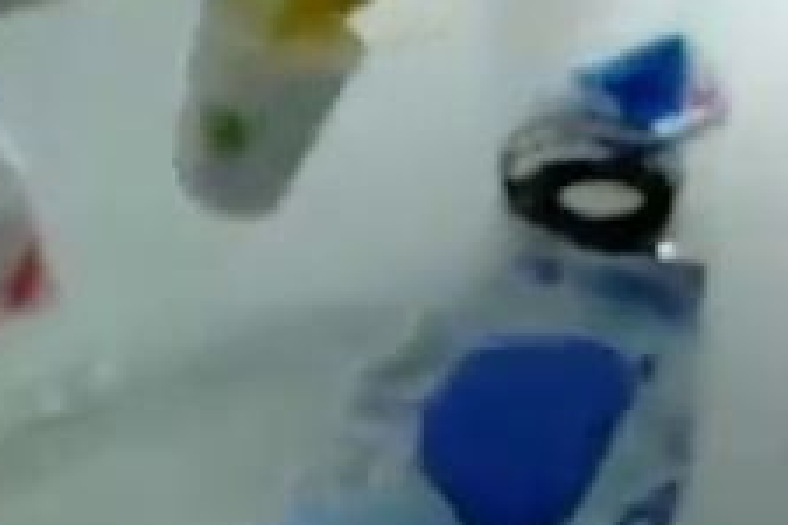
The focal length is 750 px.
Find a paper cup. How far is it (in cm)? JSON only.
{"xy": [257, 89], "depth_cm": 28.8}
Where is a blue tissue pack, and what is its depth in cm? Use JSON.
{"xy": [499, 474], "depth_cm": 25.8}
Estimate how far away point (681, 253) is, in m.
0.388
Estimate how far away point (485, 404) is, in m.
0.291
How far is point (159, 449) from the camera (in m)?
0.295
